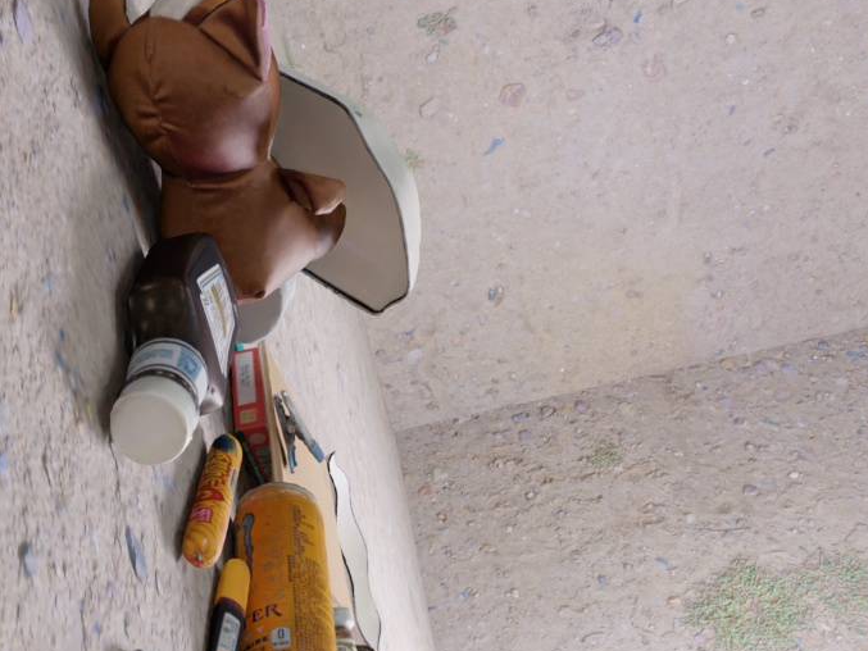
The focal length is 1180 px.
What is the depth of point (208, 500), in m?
0.651
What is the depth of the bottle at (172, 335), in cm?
59.6
